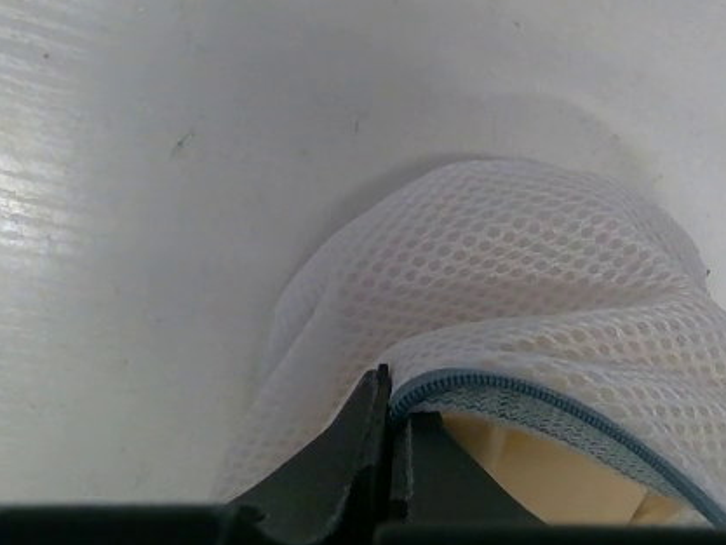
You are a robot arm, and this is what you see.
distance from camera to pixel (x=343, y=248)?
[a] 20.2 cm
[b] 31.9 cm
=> [a]
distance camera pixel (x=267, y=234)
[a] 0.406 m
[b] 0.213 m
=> [b]
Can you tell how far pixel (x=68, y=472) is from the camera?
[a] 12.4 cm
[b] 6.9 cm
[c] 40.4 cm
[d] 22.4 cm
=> [d]
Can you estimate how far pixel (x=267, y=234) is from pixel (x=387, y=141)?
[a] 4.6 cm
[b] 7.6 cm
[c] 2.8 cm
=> [a]
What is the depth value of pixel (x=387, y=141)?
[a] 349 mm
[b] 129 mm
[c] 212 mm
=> [c]
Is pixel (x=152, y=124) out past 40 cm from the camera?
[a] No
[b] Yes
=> [a]
